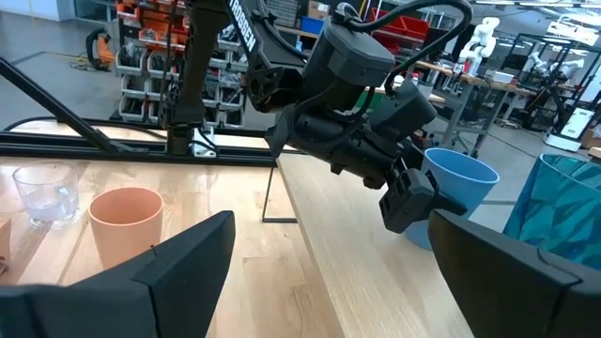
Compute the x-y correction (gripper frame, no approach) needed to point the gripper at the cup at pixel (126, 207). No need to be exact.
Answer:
left by 23 cm, then down by 12 cm
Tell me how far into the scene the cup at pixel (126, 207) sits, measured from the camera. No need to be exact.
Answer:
38 cm
